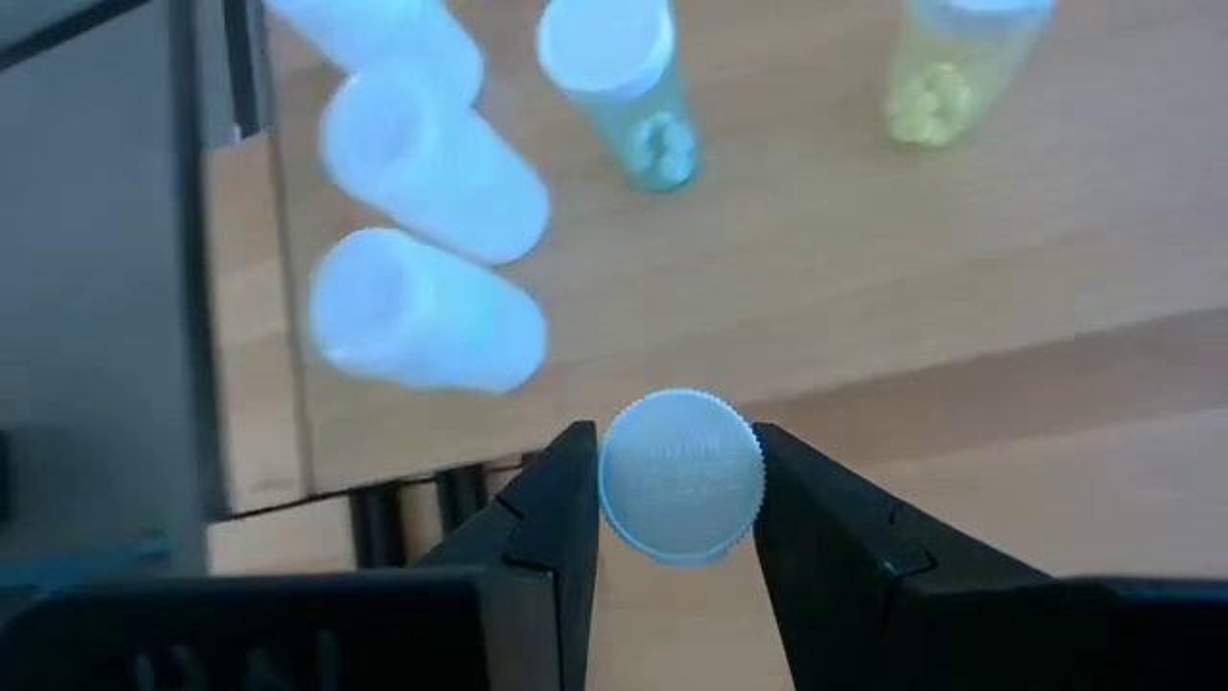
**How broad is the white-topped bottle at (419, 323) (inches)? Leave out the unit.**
1.2

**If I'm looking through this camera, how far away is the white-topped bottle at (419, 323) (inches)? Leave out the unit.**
4.9

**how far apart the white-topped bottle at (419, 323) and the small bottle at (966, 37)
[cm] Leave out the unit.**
11.5

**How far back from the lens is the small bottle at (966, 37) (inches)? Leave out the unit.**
4.3

